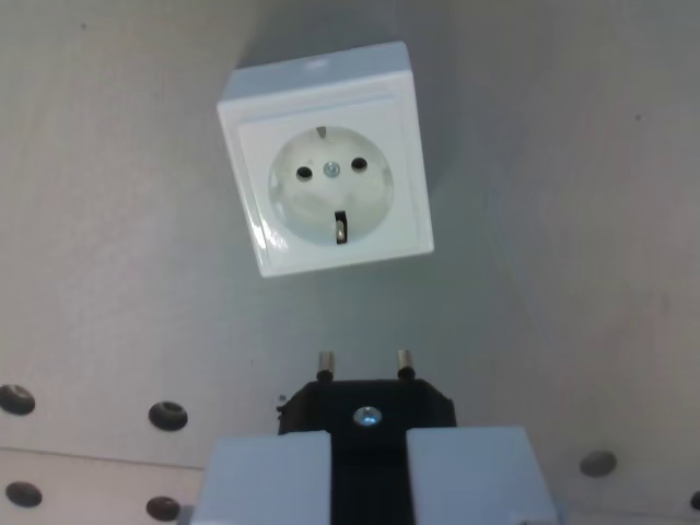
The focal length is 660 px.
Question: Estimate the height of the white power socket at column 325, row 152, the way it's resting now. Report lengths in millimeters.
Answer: About 52 millimetres.

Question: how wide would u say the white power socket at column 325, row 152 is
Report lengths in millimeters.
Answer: About 59 millimetres.

